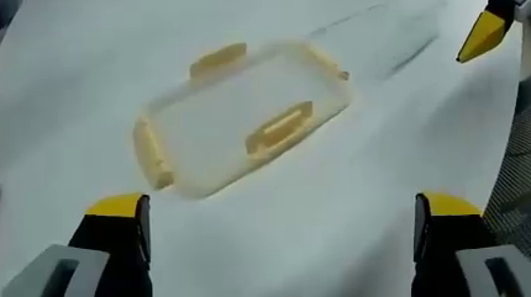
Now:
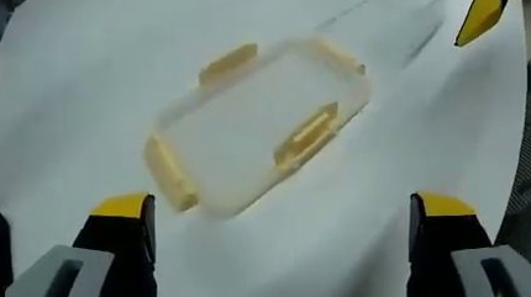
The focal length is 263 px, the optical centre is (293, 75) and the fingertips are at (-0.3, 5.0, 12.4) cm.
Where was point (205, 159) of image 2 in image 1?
[185, 144]
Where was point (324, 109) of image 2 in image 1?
[298, 106]
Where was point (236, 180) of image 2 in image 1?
[211, 165]
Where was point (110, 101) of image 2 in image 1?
[107, 86]
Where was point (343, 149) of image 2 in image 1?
[316, 147]
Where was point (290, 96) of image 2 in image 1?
[272, 95]
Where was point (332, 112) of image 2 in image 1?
[307, 111]
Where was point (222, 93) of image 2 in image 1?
[211, 86]
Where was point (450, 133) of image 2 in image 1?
[428, 143]
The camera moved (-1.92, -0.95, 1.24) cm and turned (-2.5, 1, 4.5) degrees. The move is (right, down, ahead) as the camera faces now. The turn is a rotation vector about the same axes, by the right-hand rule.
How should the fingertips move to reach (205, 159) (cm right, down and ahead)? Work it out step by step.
Match in image 1: (185, 144)
Lens distortion: too large to triangulate
Depth by eye ~ 18.4 cm
Right of the camera ~ -6.7 cm
Down from the camera ~ 6.4 cm
From the fingertips = (right, down, depth) - fingertips = (-6.7, 6.4, 18.4) - (-0.3, 5.0, 12.4) = (-6.4, 1.4, 6.0) cm
Between the fingers? no
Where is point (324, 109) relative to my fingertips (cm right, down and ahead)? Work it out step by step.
Match in image 1: (298, 106)
Lens distortion: small
Without the rotation = (298, 106) rotated by (2.5, -1, -4.5) degrees = (295, 94)
Shift in x = 295 - 324 = -29 px
Pixels from centre = 295 - 293 = 2 px
Depth = (focal length * move right - pixels from centre * move ahead) / shift = (263 * (-1.92) - 2 * 1.24) / (-29) = (-504.96 - 2.48) / (-29) = -507.44 / (-29) = 17.5 cm
Right of the camera = (x - centre x) * depth / focal length = (324 - 293) * 17.5 / 263 = 2.1 cm
Down from the camera = (y - centre y) * depth / focal length = (109 - 75) * 17.5 / 263 = 2.3 cm
From the fingertips = (right, down, depth) - fingertips = (2.1, 2.3, 17.5) - (-0.3, 5.0, 12.4) = (2.4, -2.7, 5.1) cm
Between the fingers? no
